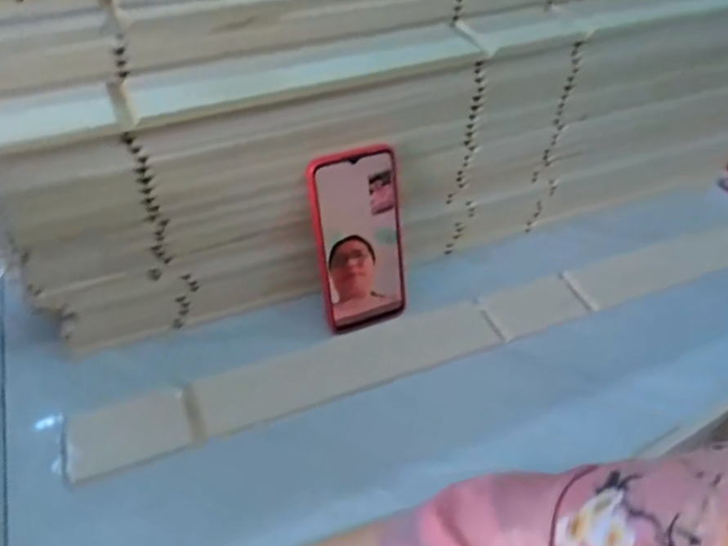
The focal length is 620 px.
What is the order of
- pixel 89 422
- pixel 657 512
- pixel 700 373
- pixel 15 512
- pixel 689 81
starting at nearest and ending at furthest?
1. pixel 657 512
2. pixel 15 512
3. pixel 89 422
4. pixel 700 373
5. pixel 689 81

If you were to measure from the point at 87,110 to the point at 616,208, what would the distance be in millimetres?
560

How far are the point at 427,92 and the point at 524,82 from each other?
0.108 m

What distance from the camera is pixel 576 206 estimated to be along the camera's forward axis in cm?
68.0

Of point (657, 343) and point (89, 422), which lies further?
point (657, 343)

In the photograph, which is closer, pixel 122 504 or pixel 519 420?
pixel 122 504

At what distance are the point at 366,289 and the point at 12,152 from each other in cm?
29.7

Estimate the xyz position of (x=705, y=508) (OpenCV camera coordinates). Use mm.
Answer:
(113, 78, 205)

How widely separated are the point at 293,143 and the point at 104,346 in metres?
0.243

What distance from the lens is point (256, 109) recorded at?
0.449m

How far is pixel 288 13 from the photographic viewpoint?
1.597 ft

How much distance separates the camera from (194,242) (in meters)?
0.515

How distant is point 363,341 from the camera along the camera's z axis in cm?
57.0

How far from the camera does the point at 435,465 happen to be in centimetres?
47.6

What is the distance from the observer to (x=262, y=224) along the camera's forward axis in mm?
525

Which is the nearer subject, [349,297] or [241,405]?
[241,405]

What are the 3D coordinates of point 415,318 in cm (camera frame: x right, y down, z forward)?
(4.8, 4.3, 58.3)

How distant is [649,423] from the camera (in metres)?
0.520

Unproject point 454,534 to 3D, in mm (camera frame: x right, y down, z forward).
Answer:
(37, 107, 252)

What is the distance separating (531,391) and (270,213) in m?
0.271

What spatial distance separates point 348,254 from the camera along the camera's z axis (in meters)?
0.540

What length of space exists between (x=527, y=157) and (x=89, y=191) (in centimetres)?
39.5

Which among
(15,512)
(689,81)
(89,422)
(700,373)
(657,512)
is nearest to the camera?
(657,512)
